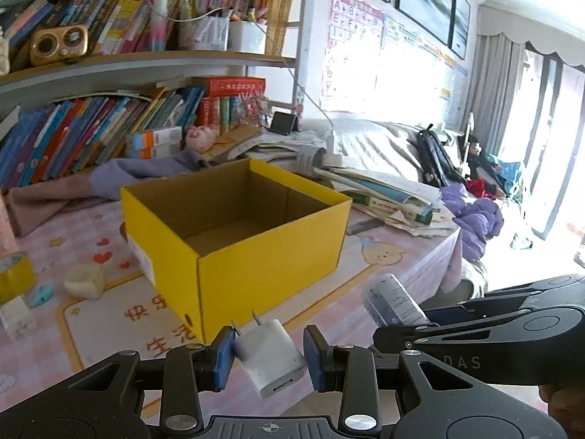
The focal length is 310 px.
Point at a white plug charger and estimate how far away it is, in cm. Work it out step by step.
Pixel: (269, 355)
Edge pixels: (252, 329), (288, 386)
Span in the image = sqrt((288 - 252)^2 + (386 - 329)^2) = 67 px
Real span: about 3.1 cm
Distance = focal length * real span / span in the image = 310 * 3.1 / 67 = 14.3 cm
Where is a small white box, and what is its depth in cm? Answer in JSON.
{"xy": [17, 321], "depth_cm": 27.7}
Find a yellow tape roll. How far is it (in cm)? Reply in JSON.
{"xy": [9, 278], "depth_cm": 30.9}
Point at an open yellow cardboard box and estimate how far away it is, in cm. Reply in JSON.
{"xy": [271, 255], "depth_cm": 33.4}
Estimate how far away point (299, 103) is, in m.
0.923
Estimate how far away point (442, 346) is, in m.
0.120
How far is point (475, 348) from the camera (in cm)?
10.4
